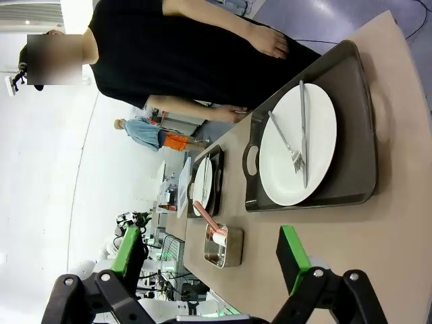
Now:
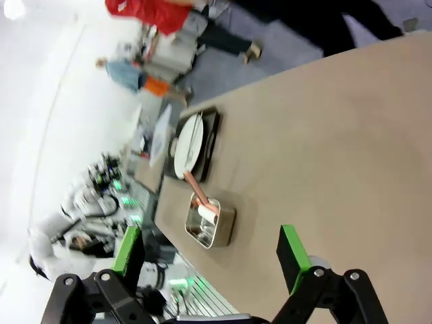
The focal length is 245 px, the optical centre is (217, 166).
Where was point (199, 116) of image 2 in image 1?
[207, 158]
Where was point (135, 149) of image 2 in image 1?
[162, 203]
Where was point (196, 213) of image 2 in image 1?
[212, 243]
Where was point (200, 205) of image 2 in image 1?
[214, 233]
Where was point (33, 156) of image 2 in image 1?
[64, 218]
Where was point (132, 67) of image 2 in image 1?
[150, 125]
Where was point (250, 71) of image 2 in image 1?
hidden
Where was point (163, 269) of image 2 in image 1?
[194, 305]
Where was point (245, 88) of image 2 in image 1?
[240, 124]
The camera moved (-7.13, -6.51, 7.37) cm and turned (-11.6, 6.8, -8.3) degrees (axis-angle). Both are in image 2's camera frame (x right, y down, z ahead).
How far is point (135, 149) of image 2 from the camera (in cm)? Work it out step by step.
Same point in image 1: (162, 203)
Lens distortion: small
Without the rotation = (162, 203) rotated by (11.6, -6.8, 8.3) degrees = (130, 143)
Parallax in y = 143 - 149 = -6 px, too small to triangulate
Estimated depth ~ 258.5 cm
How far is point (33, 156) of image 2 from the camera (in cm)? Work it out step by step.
Same point in image 1: (64, 218)
Lens distortion: too large to triangulate
Estimated depth ~ 350.7 cm
